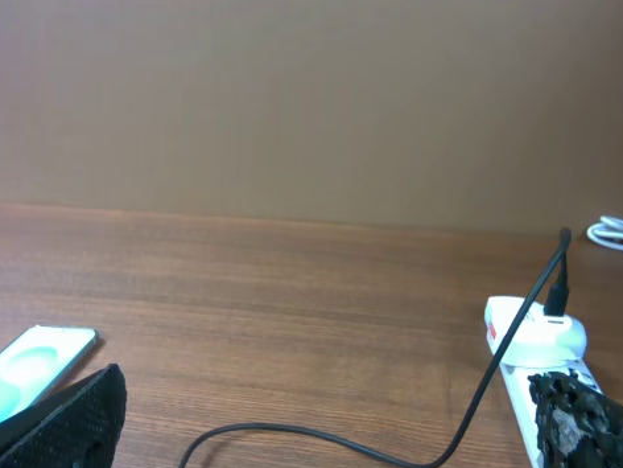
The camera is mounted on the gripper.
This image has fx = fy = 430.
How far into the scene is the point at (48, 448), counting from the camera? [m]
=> 0.072 m
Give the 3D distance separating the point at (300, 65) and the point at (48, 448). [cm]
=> 55.1 cm
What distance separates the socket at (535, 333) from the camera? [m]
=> 0.319 m
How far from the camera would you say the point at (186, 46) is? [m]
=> 0.570 m
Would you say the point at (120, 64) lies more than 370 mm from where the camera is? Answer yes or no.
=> yes
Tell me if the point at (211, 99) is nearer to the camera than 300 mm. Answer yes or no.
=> no
